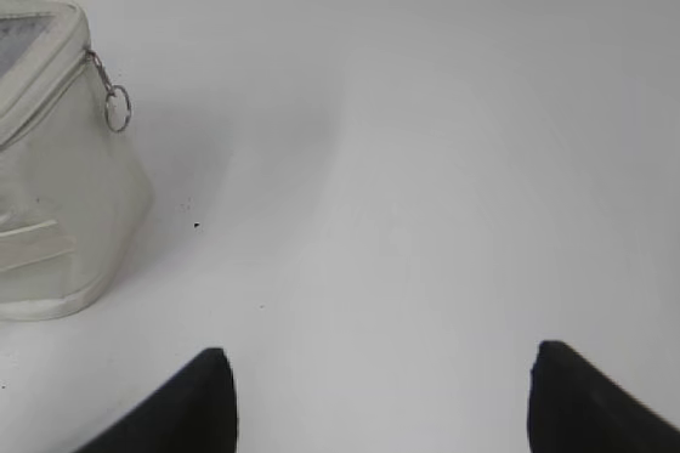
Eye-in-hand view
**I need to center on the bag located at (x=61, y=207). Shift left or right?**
left

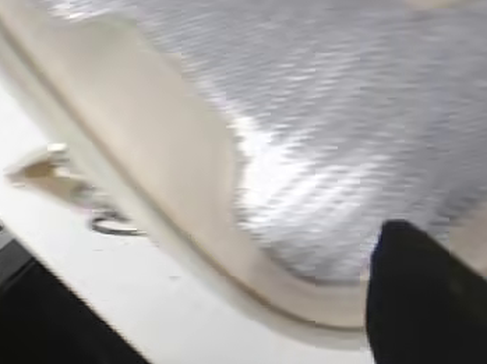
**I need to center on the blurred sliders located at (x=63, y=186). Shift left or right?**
left

